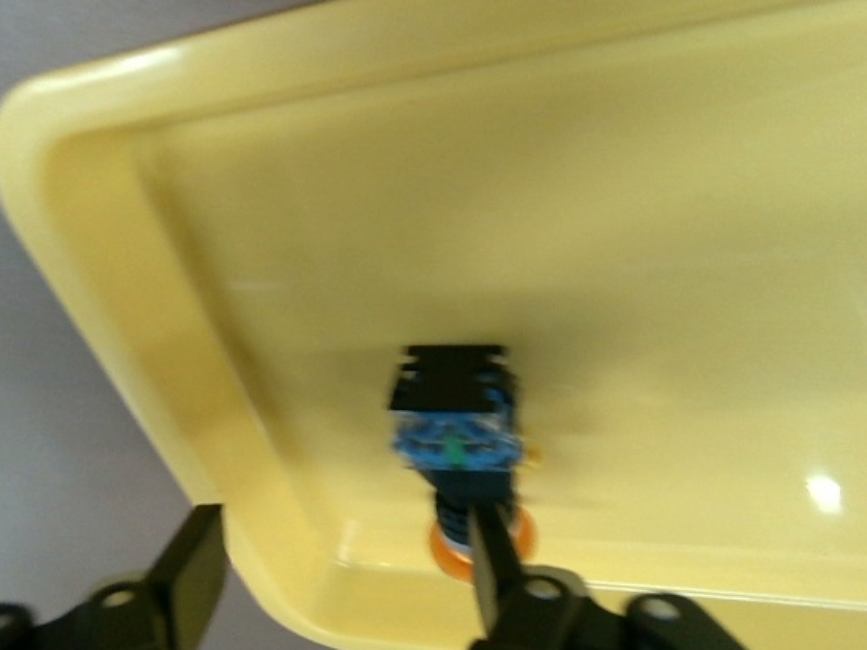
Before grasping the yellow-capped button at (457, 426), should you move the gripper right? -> Yes
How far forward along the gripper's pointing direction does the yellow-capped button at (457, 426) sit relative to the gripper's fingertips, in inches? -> 0.5 in
